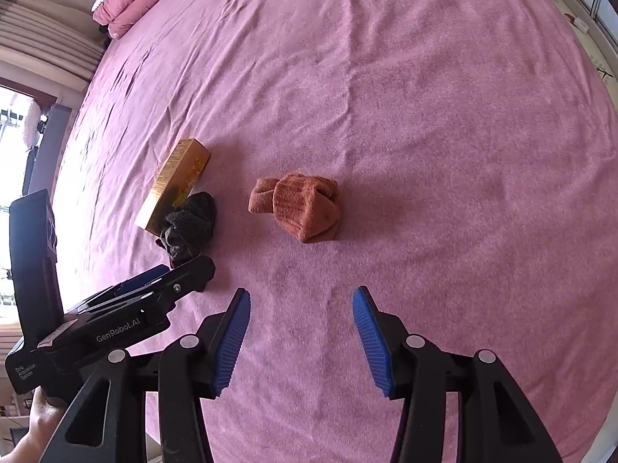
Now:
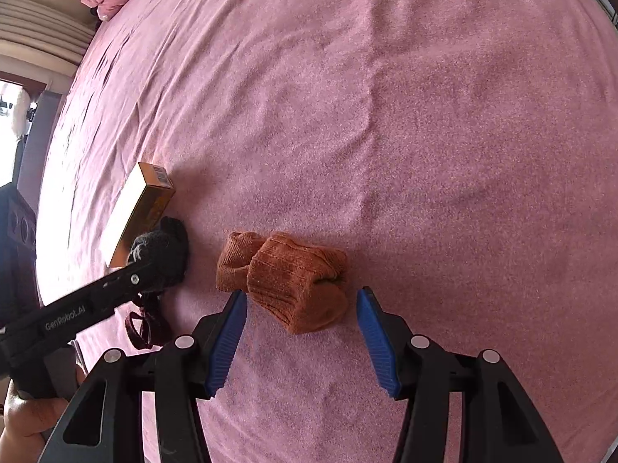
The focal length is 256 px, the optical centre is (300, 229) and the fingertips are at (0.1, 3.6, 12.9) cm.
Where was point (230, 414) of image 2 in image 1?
[247, 346]
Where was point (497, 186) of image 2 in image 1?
[434, 136]
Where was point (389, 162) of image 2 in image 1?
[361, 129]
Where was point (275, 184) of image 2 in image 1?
[288, 151]
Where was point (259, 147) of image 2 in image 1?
[275, 130]
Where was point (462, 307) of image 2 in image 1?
[421, 216]
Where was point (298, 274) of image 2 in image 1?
[307, 186]
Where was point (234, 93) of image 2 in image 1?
[255, 96]
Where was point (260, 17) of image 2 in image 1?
[271, 41]
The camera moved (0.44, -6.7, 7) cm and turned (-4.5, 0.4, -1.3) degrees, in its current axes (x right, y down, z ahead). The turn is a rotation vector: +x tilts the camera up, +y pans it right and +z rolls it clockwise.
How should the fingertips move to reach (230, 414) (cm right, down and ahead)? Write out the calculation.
Same point in image 1: (247, 346)
Lens distortion: too large to triangulate
Depth by eye: about 17.9 cm
Right of the camera: about -6.3 cm
Down from the camera: about 16.7 cm
From the fingertips = (right, down, depth) - fingertips = (-6.3, 16.7, 17.9) - (0.1, 3.6, 12.9) = (-6.4, 13.1, 5.0) cm
Is that point where the fingertips would close? no
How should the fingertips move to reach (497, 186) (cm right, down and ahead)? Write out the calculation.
Same point in image 1: (434, 136)
Lens distortion: too large to triangulate
Depth by eye: about 11.1 cm
Right of the camera: about 11.1 cm
Down from the camera: about -2.4 cm
From the fingertips = (right, down, depth) - fingertips = (11.1, -2.4, 11.1) - (0.1, 3.6, 12.9) = (11.0, -6.0, -1.8) cm
Is that point where the fingertips would close? no
